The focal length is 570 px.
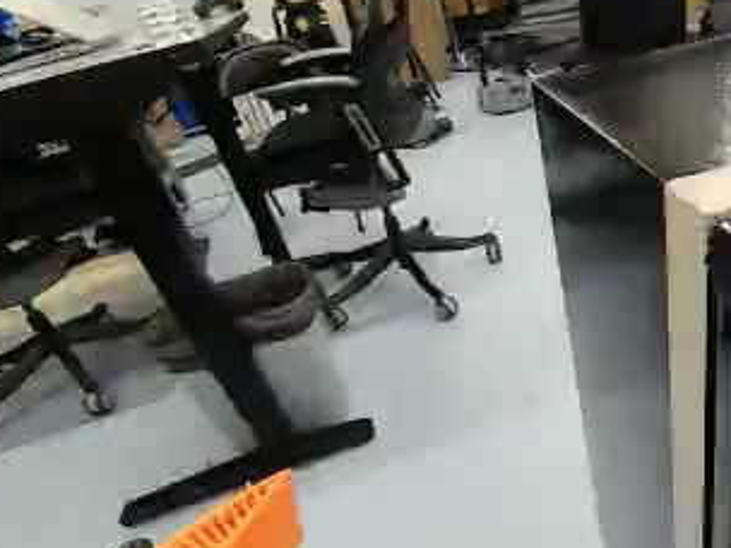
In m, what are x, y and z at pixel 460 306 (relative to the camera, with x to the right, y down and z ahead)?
(0.286, 0.099, 1.745)

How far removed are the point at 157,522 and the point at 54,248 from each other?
2.550ft

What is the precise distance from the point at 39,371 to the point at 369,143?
138.3 centimetres

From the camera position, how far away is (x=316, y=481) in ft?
4.119

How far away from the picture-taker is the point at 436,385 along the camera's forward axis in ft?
4.700

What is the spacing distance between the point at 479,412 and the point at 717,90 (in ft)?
3.303

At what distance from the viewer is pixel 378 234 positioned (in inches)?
96.79

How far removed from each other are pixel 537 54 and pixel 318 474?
3.738 metres

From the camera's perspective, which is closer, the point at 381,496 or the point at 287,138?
the point at 381,496

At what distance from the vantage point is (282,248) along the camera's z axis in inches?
87.89

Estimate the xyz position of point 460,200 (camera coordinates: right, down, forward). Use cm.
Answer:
(41.3, -31.4, 253.0)

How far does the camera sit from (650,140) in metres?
0.336

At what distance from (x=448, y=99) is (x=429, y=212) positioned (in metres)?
2.112

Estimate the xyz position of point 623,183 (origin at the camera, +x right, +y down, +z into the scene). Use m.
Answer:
(0.162, -0.059, 0.347)

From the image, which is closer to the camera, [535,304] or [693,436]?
[693,436]

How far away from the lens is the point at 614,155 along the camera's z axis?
356 mm

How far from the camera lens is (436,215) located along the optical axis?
245.6cm

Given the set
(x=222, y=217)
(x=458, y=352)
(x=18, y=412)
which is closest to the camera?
(x=458, y=352)

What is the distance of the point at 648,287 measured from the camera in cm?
34.1

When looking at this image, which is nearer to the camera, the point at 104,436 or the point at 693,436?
the point at 693,436

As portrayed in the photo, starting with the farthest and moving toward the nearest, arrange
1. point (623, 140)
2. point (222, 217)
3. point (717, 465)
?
point (222, 217)
point (623, 140)
point (717, 465)

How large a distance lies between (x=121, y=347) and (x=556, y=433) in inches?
60.87

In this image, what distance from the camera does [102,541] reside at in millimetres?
1312
